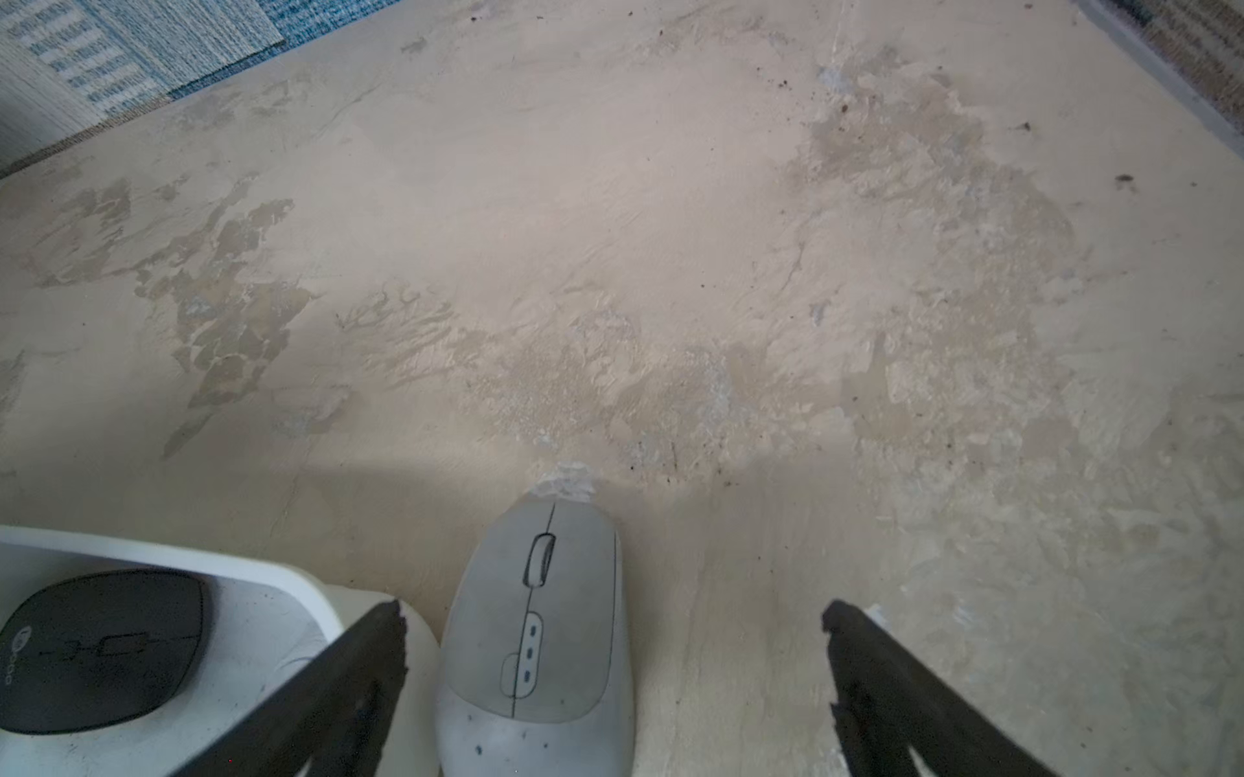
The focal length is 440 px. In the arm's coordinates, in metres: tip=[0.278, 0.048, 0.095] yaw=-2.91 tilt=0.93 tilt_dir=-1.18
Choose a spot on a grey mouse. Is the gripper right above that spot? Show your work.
Grey mouse: pixel (533, 694)
Spot straight below the gripper: (662, 624)
Offset right in the image ≈ -0.036 m
Offset up in the image ≈ -0.018 m
Image right, in the arm's axes = (cos(yaw), sin(yaw)) = (cos(-2.91), sin(-2.91)) = (-0.973, -0.230)
Image up, in the arm's axes = (-sin(yaw), cos(yaw)) = (0.230, -0.973)
Move = offset right · image right + offset up · image up = -0.036 · (-0.973, -0.230) + (-0.018) · (0.230, -0.973) = (0.031, 0.026) m
New position = tip + move = (0.278, 0.048) + (0.031, 0.026) = (0.309, 0.074) m
Distance to move = √(0.031² + 0.026²) = 0.040 m
Lined up (within 0.02 m)? 0.040 ≥ 0.02, so no
